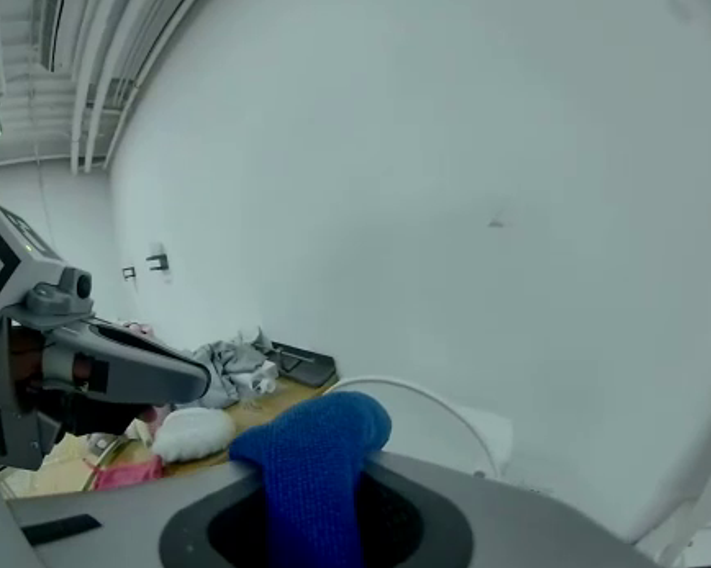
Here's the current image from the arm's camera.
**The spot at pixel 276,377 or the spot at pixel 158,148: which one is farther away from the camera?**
The spot at pixel 158,148 is the more distant one.

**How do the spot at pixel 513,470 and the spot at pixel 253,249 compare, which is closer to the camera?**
Going with the spot at pixel 513,470.

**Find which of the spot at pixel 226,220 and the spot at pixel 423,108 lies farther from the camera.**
It would be the spot at pixel 226,220.

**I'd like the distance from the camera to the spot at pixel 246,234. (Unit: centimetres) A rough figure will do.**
Looks like 87cm.

